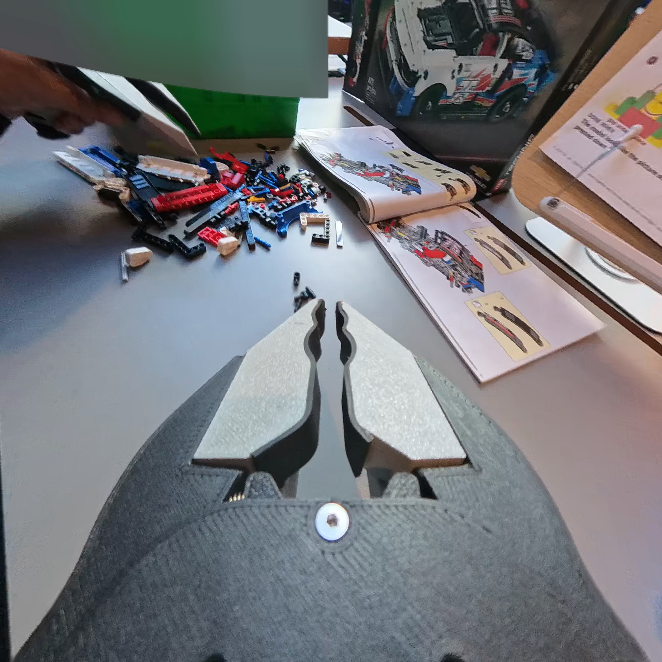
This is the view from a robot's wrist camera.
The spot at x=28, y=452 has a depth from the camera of 19.1 cm.
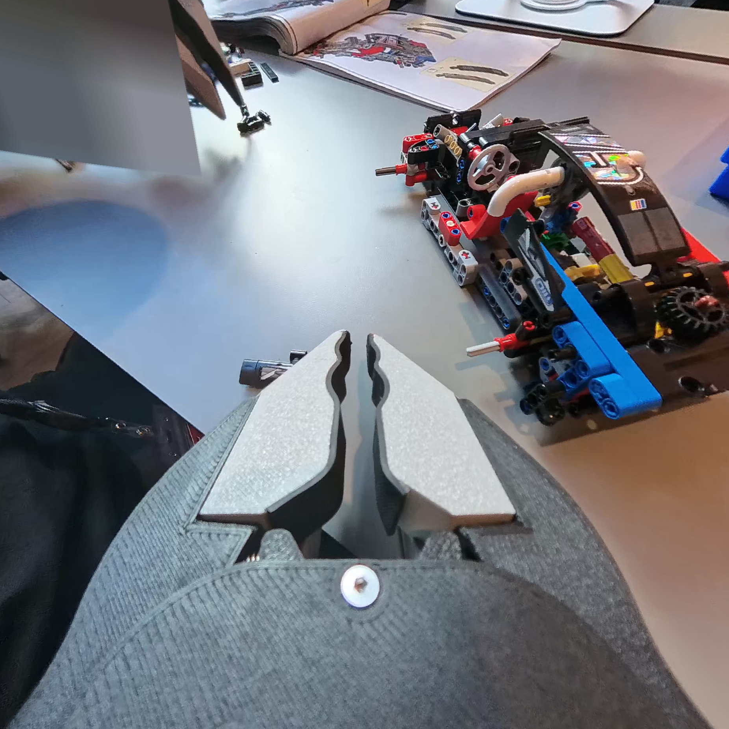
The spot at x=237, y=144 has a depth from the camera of 29.7 cm.
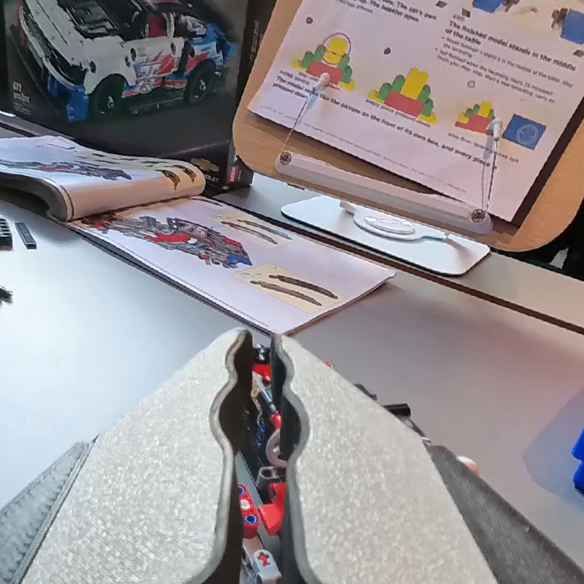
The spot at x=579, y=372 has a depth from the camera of 44.3 cm.
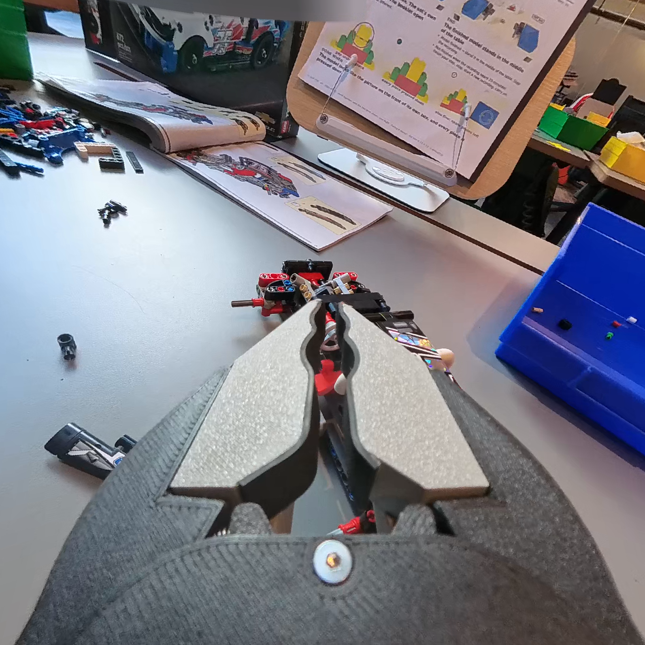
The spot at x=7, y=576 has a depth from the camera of 12.2 cm.
